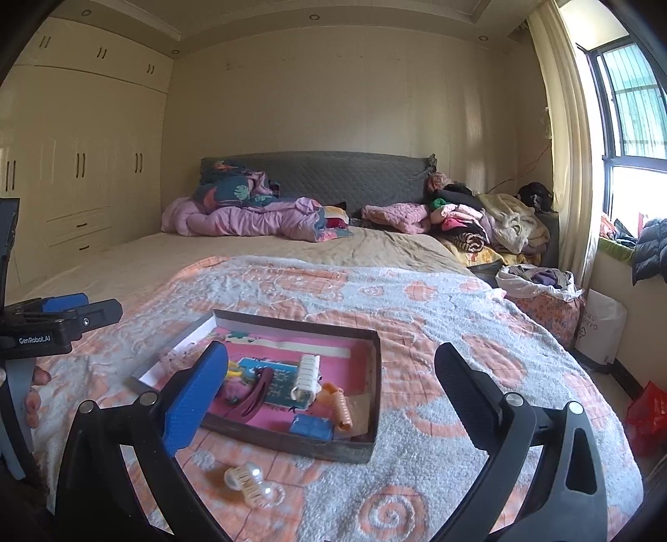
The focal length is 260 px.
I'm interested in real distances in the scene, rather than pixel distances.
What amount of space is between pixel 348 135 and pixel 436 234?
3.991 ft

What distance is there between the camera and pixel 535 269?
1.175 m

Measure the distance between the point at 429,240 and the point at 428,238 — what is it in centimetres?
7.4

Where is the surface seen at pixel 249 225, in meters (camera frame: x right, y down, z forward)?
(-0.471, -0.276, 1.407)

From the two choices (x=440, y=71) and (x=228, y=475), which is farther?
(x=440, y=71)

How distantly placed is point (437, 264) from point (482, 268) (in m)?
0.683

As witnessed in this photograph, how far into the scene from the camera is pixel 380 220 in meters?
1.730

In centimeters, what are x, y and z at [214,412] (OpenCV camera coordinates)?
(-14.0, 16.5, 25.0)

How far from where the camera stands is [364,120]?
2.024m

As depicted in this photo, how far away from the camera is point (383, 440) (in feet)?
0.770

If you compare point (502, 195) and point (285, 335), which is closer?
point (285, 335)

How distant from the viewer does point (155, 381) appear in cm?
27.4

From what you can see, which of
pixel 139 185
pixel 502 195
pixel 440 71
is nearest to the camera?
pixel 502 195

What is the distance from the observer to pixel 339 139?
2.102m

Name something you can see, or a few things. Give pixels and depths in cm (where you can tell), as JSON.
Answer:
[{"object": "blue block", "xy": [312, 425], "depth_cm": 22.8}, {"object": "orange spiral tie", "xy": [340, 407]}]

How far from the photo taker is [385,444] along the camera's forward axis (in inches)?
9.04

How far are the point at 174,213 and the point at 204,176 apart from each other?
0.417 metres

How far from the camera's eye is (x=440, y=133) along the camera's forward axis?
1966 mm
